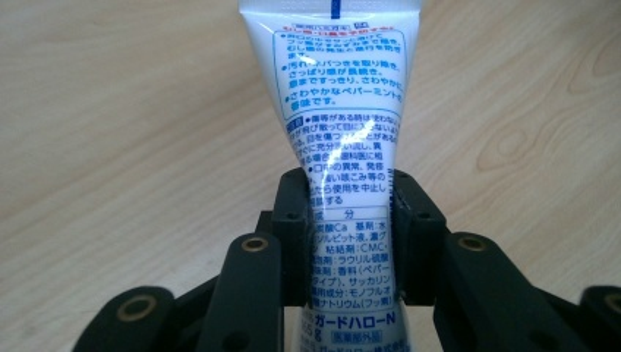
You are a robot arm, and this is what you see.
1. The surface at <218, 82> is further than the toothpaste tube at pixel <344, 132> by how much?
4.5 inches.
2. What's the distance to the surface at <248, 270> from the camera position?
2.5 inches.
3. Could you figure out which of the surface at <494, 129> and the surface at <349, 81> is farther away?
The surface at <494, 129>.
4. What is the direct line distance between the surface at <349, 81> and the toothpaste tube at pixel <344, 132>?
0.6 inches.
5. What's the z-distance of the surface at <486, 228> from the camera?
7.1 inches.
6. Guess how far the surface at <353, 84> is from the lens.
3.7 inches.
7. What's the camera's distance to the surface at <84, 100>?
7.6 inches.
